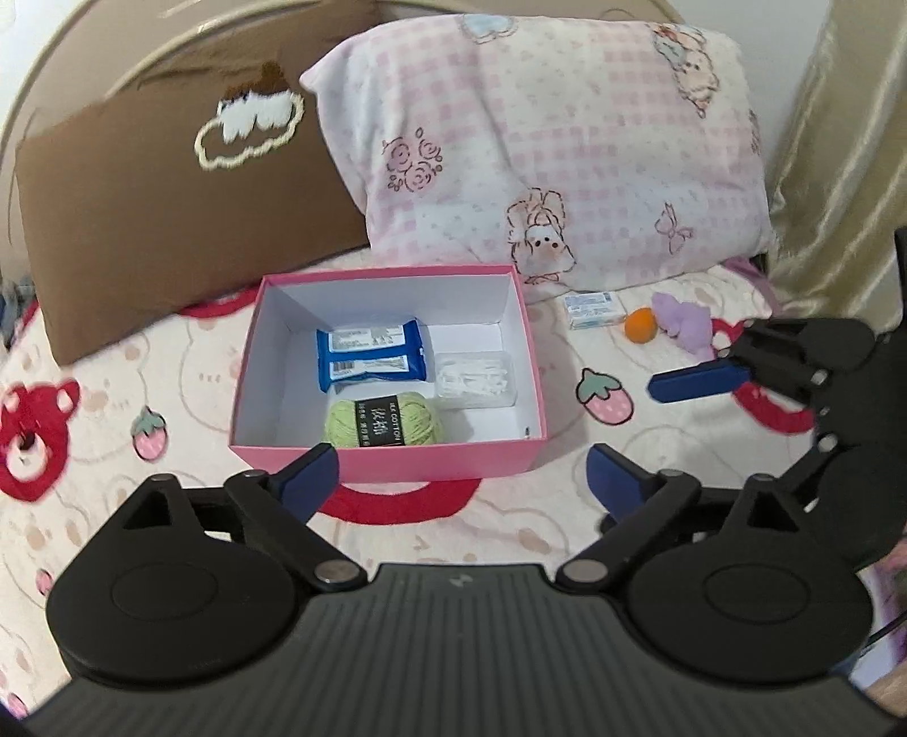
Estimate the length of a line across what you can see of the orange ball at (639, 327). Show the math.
Actual size: about 4.5 cm
Edge pixels: (634, 310), (645, 343)
Size in pixels = sqrt((645 - 634)^2 + (343 - 310)^2) = 35 px
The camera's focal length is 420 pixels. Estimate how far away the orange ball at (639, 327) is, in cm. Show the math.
Depth = focal length * actual size / size in pixels = 420 * 4.5 / 35 = 54.0 cm
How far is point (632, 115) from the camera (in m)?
0.454
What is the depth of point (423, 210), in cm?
48.4
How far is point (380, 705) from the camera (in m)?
0.035
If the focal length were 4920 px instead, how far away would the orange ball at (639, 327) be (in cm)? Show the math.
Depth = focal length * actual size / size in pixels = 4920 * 4.5 / 35 = 632.6 cm
